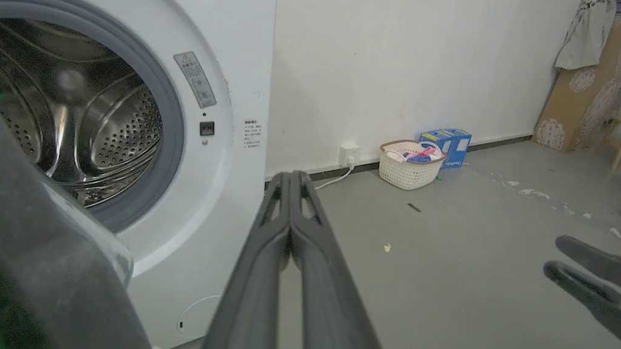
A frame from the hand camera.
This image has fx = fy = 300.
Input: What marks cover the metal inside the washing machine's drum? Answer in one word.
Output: Holes
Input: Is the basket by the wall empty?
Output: No, it has items in it.
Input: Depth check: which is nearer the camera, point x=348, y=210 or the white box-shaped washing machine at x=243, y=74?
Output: the white box-shaped washing machine at x=243, y=74
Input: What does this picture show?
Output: A gripper is held in front of an open front-loading washing machine, with a basket and a blue box on the grey floor by a pale wall.
